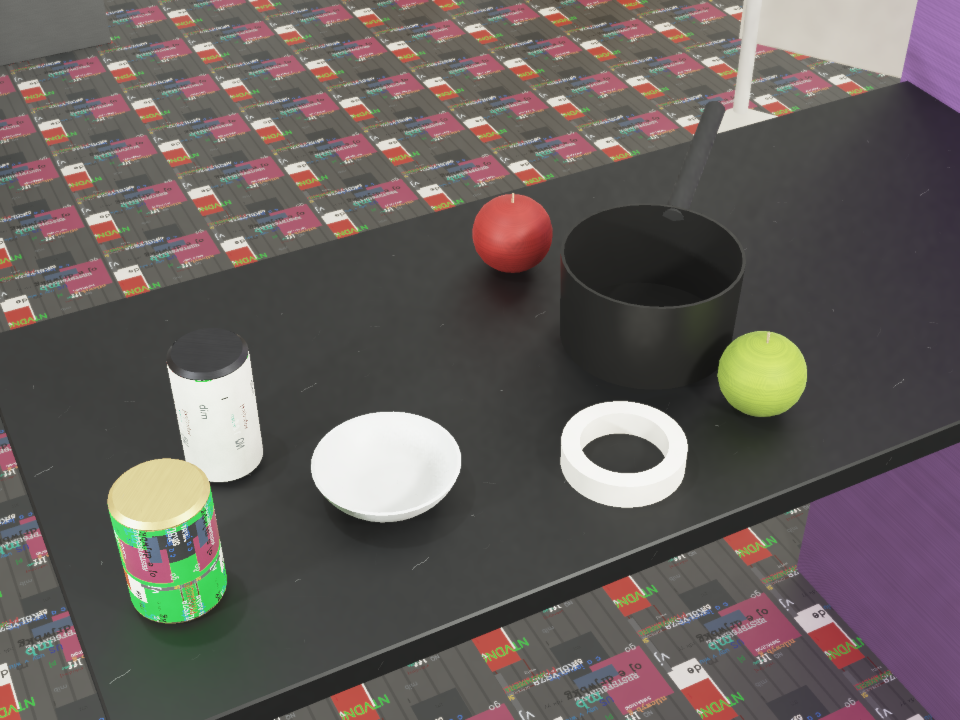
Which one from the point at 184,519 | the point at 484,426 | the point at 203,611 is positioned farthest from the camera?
the point at 484,426

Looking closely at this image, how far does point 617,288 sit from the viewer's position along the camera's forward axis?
1.359 m

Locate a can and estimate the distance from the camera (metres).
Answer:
(216, 403), 1.091 metres

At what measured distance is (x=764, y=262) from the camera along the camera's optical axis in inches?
55.12

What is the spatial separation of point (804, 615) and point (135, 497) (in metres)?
1.497

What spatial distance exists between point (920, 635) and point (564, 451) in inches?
43.93

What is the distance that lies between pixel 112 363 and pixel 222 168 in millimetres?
2110

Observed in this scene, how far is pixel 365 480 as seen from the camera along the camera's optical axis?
1.147 m

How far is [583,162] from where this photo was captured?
3329mm

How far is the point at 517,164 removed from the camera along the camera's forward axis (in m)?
3.323

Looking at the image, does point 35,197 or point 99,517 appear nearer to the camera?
point 99,517

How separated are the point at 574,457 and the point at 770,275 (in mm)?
367

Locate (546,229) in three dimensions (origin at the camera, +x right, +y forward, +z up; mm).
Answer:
(67, 1353, 131)

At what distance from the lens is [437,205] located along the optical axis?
10.435 ft

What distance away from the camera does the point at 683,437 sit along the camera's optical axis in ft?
3.800

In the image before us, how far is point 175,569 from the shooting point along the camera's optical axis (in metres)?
0.993

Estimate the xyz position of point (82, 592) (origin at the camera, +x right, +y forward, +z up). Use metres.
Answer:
(-0.311, 1.058, -0.182)

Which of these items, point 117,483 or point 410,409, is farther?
point 410,409
